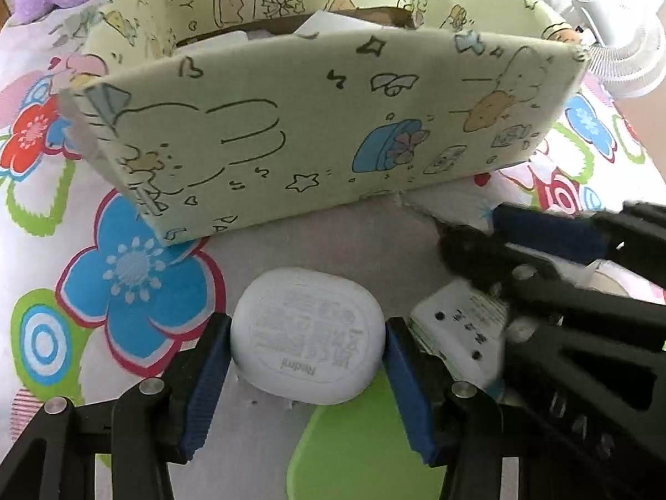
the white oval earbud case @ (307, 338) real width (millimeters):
50
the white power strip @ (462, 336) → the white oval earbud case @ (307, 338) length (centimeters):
6.1
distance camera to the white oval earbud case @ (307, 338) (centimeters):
10.2
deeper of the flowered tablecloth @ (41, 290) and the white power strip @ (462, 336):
flowered tablecloth
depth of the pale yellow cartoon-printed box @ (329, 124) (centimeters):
9.8
